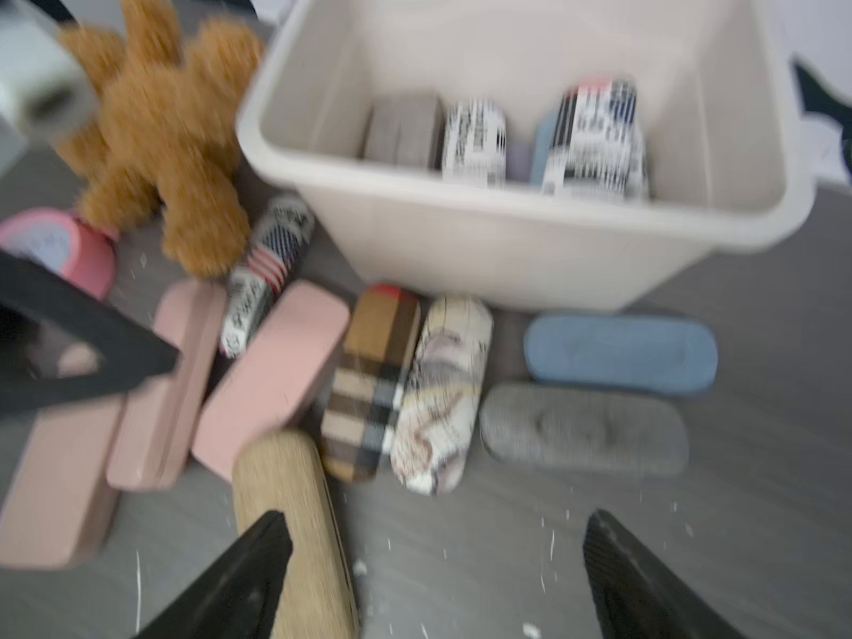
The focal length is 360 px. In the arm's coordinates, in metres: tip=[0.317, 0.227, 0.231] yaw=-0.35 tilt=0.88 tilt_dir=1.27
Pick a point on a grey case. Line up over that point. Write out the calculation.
Grey case: pixel (583, 432)
Where the gripper would land: (463, 504)
Gap right in the picture ~ 0.092 m
Gap up in the picture ~ 0.048 m
Picture right, in the arm's axes = (cos(yaw), sin(yaw)) = (cos(-0.35), sin(-0.35)) = (0.939, -0.343)
Picture up, in the arm's axes = (-sin(yaw), cos(yaw)) = (0.343, 0.939)
Move = gap right * picture right + gap up * picture up = 0.092 * (0.939, -0.343) + 0.048 * (0.343, 0.939) = (0.103, 0.014) m
Target = tip + move = (0.317, 0.227) + (0.103, 0.014) = (0.420, 0.241) m
Distance to move = sqrt(0.103**2 + 0.014**2) = 0.104 m
Lined up before the move (within 0.02 m)? 0.104 >= 0.02, so no
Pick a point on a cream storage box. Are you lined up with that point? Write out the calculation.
Cream storage box: pixel (502, 250)
Where the gripper would land: (463, 504)
Gap right in the picture ~ 0.033 m
Gap up in the picture ~ 0.156 m
Picture right, in the arm's axes = (cos(yaw), sin(yaw)) = (cos(-0.35), sin(-0.35)) = (0.939, -0.343)
Picture up, in the arm's axes = (-sin(yaw), cos(yaw)) = (0.343, 0.939)
Move = gap right * picture right + gap up * picture up = 0.033 * (0.939, -0.343) + 0.156 * (0.343, 0.939) = (0.084, 0.135) m
Target = tip + move = (0.317, 0.227) + (0.084, 0.135) = (0.401, 0.362) m
Distance to move = sqrt(0.084**2 + 0.135**2) = 0.159 m
Lined up (within 0.02 m)? 0.159 >= 0.02, so no
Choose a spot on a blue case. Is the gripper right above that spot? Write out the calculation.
Blue case: pixel (620, 354)
Where the gripper would land: (463, 504)
Gap right in the picture ~ 0.131 m
Gap up in the picture ~ 0.104 m
Picture right, in the arm's axes = (cos(yaw), sin(yaw)) = (cos(-0.35), sin(-0.35)) = (0.939, -0.343)
Picture up, in the arm's axes = (-sin(yaw), cos(yaw)) = (0.343, 0.939)
Move = gap right * picture right + gap up * picture up = 0.131 * (0.939, -0.343) + 0.104 * (0.343, 0.939) = (0.159, 0.053) m
Target = tip + move = (0.317, 0.227) + (0.159, 0.053) = (0.476, 0.280) m
Distance to move = sqrt(0.159**2 + 0.053**2) = 0.168 m
Lined up (within 0.02 m)? 0.168 >= 0.02, so no
